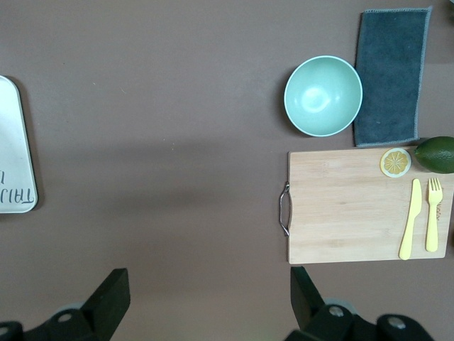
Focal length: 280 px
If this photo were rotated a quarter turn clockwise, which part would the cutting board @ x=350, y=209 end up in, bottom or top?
bottom

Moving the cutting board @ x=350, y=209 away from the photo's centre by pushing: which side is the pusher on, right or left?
left

